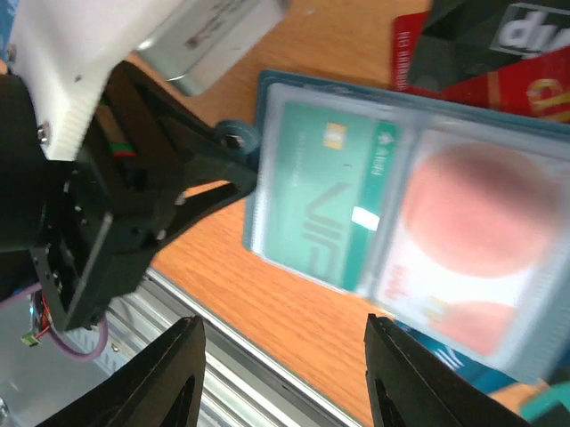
Of the reddish card at <480, 231> and the teal card at <325, 209>, which has the smaller depth? -> reddish card
Depth of the holder at <401, 221> from the viewer? Give it in cm. Digits only. -> 14.9
is the point at <297, 161> nearer to camera compared to the point at <435, 221>
(yes/no) -> no
What's the extra depth of the point at <460, 22> beyond the point at <201, 378>? Give it in cm. Digits only. -> 3.1
